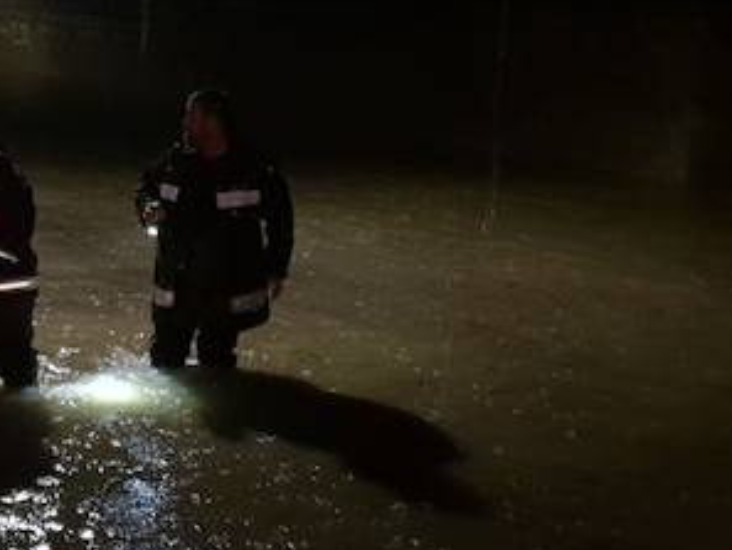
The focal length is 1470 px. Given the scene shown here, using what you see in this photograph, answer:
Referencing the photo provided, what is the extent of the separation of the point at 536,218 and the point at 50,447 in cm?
835

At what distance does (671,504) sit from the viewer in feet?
22.3

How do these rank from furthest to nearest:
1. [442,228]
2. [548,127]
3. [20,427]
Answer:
[548,127] → [442,228] → [20,427]

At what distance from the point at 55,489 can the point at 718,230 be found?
9.14 metres

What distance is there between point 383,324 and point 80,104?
12818 millimetres

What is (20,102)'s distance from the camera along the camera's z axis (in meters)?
21.0

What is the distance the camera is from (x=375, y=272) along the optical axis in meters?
11.4

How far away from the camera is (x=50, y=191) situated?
13853mm

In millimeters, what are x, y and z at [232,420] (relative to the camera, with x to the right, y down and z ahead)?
(-665, 721, 7291)

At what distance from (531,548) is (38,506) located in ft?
6.60

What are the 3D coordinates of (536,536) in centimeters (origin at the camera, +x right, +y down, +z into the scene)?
(68, 107, 627)

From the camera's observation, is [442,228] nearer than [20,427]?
No

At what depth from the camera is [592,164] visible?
17.9m

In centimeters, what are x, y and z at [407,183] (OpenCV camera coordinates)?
(43, -99, 1602)

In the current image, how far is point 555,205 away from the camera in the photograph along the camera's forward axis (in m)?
15.1

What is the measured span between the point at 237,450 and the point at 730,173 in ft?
38.6

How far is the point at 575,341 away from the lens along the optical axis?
31.5 ft

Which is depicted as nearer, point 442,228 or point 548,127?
point 442,228

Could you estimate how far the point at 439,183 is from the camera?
16.2 m

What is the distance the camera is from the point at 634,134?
17.7 metres

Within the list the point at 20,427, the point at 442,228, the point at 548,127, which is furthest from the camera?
the point at 548,127

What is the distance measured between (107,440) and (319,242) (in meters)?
5.71
